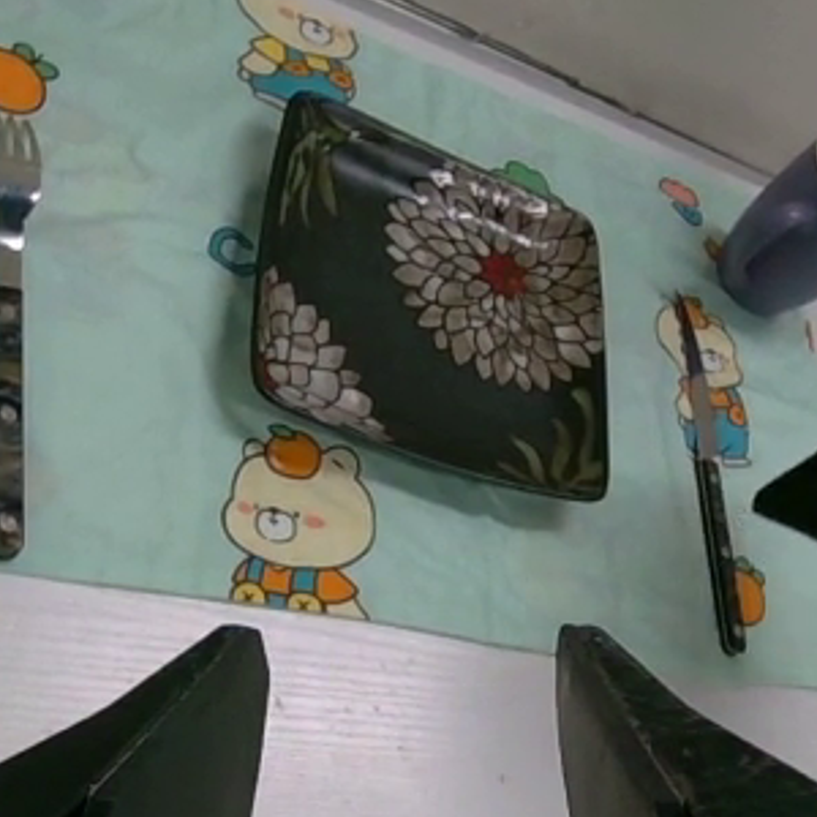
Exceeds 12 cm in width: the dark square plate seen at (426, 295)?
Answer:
yes
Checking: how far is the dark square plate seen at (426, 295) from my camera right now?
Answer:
54.6 cm
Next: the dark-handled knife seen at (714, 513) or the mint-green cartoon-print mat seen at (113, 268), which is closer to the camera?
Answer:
the mint-green cartoon-print mat
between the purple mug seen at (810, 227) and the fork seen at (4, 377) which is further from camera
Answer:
the purple mug
